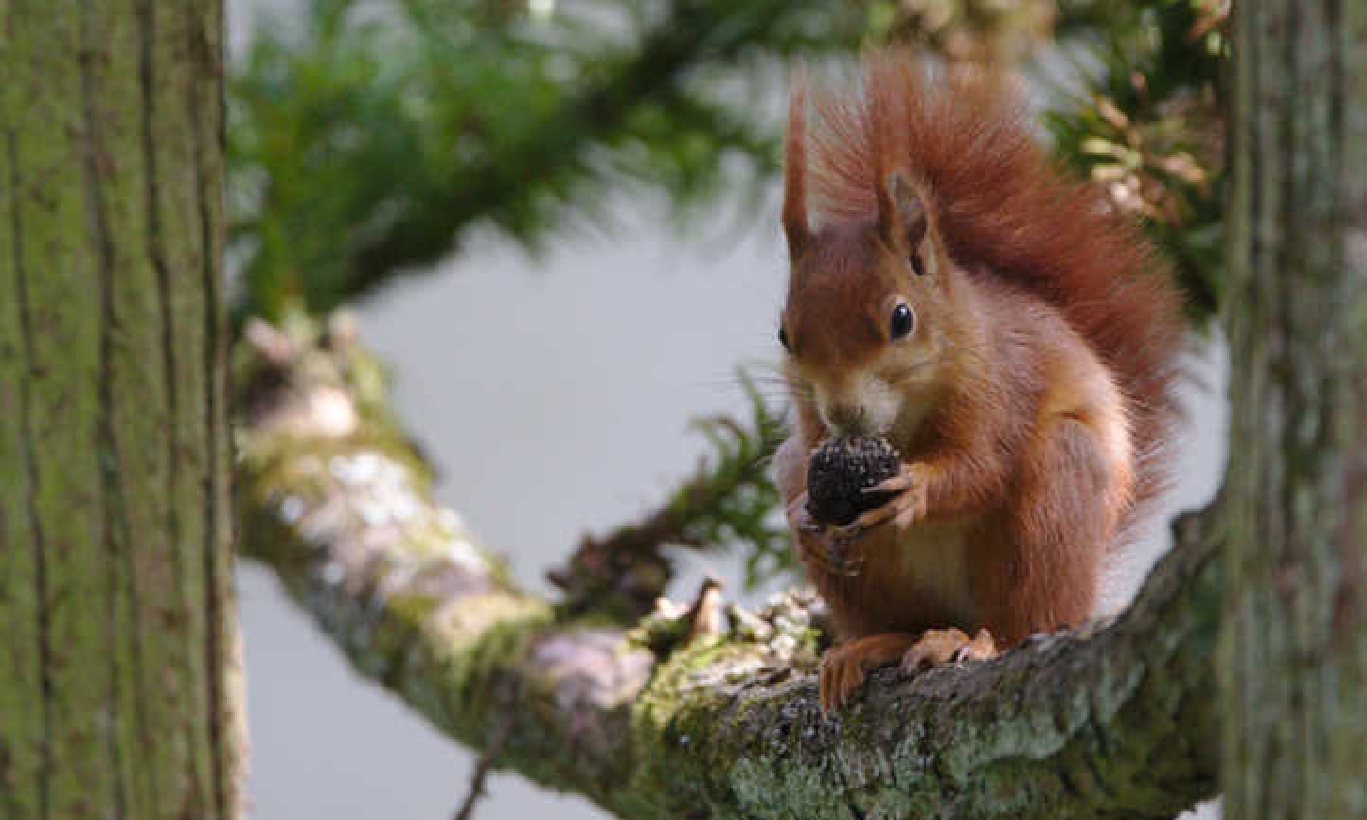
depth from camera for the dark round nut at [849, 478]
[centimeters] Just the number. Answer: 74.5
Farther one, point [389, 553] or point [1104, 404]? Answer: point [389, 553]
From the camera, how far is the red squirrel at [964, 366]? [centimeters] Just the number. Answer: 79.2
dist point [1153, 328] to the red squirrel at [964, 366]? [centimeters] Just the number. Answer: 8.2
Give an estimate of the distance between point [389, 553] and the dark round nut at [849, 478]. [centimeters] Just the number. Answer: 38.8
